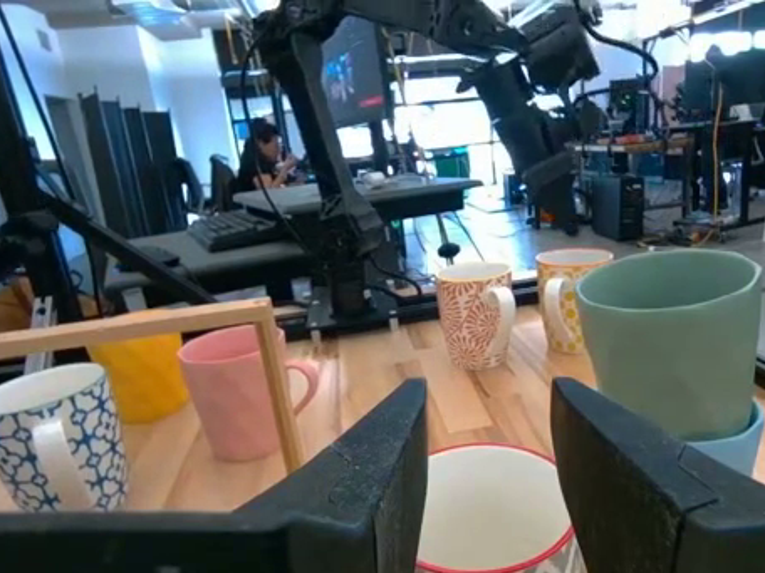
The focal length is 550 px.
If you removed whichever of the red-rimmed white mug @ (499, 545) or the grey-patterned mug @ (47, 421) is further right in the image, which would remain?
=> The grey-patterned mug
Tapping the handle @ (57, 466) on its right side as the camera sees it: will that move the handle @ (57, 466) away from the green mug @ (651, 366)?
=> Yes
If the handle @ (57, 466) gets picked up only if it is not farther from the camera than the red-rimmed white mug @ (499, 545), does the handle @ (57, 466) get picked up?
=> No
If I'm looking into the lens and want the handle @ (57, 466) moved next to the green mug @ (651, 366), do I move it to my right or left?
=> Left
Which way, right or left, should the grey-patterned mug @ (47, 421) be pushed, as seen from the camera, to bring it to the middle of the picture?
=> Right
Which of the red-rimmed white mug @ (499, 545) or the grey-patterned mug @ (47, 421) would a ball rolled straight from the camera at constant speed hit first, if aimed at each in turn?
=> The red-rimmed white mug
